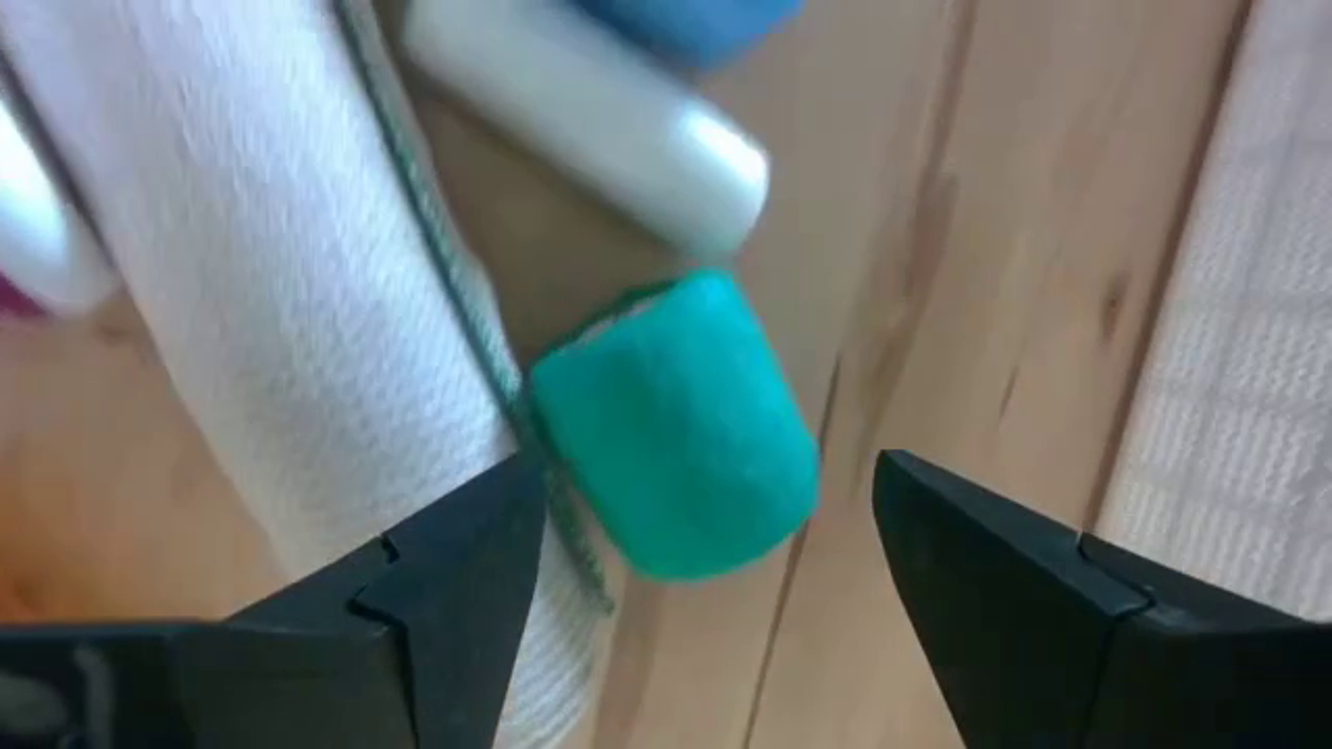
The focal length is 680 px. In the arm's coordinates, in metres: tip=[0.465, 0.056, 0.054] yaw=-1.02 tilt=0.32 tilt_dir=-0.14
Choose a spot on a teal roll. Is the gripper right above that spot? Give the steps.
Teal roll: at (677, 425)
Where the gripper would land: (703, 467)
Error right in the image ≈ -0.005 m
Error up in the image ≈ 0.008 m
Image right, in the arm's axes = (cos(yaw), sin(yaw)) = (cos(-1.02), sin(-1.02)) = (0.523, -0.852)
Image up, in the arm's axes = (-sin(yaw), cos(yaw)) = (0.852, 0.523)
Move = error right * image right + error up * image up = -0.005 * (0.523, -0.852) + 0.008 * (0.852, 0.523) = (0.004, 0.008) m
Target = tip + move = (0.465, 0.056) + (0.004, 0.008) = (0.469, 0.064) m
Distance to move = sqrt(0.004^2 + 0.008^2) = 0.009 m
Lined up (within 0.02 m)? 0.009 < 0.02, so yes
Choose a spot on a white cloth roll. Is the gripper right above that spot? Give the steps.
White cloth roll: at (273, 313)
Where the gripper would land: (703, 467)
Error right in the image ≈ -0.072 m
Error up in the image ≈ 0.029 m
Image right, in the arm's axes = (cos(yaw), sin(yaw)) = (cos(-1.02), sin(-1.02)) = (0.523, -0.852)
Image up, in the arm's axes = (-sin(yaw), cos(yaw)) = (0.852, 0.523)
Move = error right * image right + error up * image up = -0.072 * (0.523, -0.852) + 0.029 * (0.852, 0.523) = (-0.013, 0.077) m
Target = tip + move = (0.465, 0.056) + (-0.013, 0.077) = (0.452, 0.133) m
Distance to move = sqrt((-0.013)^2 + 0.077^2) = 0.078 m
Lined up (within 0.02 m)? 0.078 >= 0.02, so no
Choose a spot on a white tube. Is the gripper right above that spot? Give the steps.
White tube: at (594, 125)
Where the gripper would land: (703, 467)
Error right in the image ≈ -0.018 m
Error up in the image ≈ 0.065 m
Image right, in the arm's axes = (cos(yaw), sin(yaw)) = (cos(-1.02), sin(-1.02)) = (0.523, -0.852)
Image up, in the arm's axes = (-sin(yaw), cos(yaw)) = (0.852, 0.523)
Move = error right * image right + error up * image up = -0.018 * (0.523, -0.852) + 0.065 * (0.852, 0.523) = (0.046, 0.049) m
Target = tip + move = (0.465, 0.056) + (0.046, 0.049) = (0.511, 0.105) m
Distance to move = sqrt(0.046^2 + 0.049^2) = 0.067 m
Lined up (within 0.02 m)? 0.067 >= 0.02, so no
